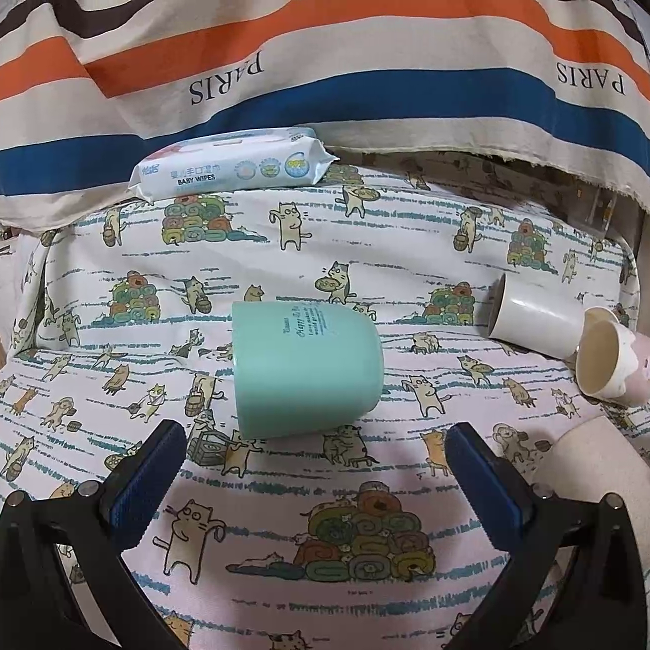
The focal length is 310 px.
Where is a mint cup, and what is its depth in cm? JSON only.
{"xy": [305, 370], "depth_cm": 16.6}
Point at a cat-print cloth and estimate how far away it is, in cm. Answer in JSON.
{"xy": [264, 589], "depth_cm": 11.4}
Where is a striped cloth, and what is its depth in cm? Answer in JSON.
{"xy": [315, 75], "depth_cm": 26.5}
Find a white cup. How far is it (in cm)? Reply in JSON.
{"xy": [535, 320], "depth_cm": 27.3}
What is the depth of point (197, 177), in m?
0.26
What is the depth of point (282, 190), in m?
0.28
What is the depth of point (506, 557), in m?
0.12
